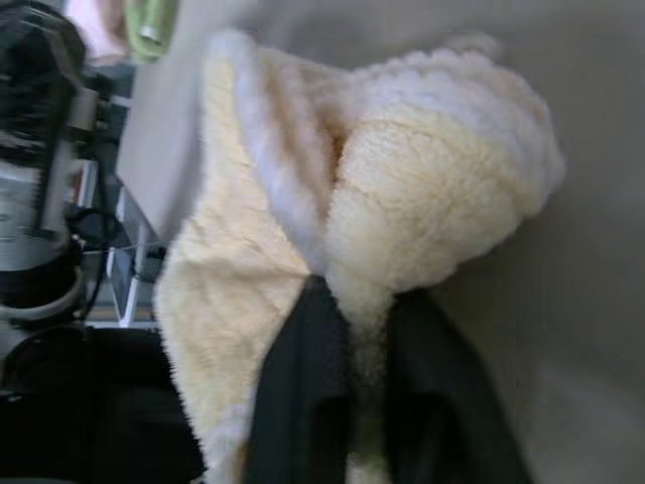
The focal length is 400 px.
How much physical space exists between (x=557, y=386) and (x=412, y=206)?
0.053m

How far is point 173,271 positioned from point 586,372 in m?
0.127

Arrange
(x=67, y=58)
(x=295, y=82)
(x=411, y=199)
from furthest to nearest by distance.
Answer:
(x=67, y=58), (x=295, y=82), (x=411, y=199)

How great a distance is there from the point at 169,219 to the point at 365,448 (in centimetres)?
31.1

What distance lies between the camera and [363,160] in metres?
0.066

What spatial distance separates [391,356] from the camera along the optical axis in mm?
63

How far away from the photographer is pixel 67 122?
0.573 ft

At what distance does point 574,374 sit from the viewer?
0.080m

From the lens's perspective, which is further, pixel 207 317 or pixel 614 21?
pixel 207 317

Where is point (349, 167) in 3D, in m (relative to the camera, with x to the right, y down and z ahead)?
(0.005, -0.012, 0.067)

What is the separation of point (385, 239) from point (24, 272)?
0.308m

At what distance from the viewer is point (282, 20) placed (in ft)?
0.648

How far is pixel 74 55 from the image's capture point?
177 millimetres

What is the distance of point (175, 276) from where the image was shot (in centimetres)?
14.4

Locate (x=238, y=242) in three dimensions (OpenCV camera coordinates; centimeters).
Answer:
(-2.7, 0.0, 13.5)

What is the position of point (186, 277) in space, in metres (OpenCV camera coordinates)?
(-0.046, 0.013, 0.141)

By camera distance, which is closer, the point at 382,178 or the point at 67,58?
the point at 382,178

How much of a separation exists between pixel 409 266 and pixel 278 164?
0.035 metres

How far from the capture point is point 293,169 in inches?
3.15

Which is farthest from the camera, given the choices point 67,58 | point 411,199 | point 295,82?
point 67,58

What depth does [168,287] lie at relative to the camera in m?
0.142

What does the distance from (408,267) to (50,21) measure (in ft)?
0.640
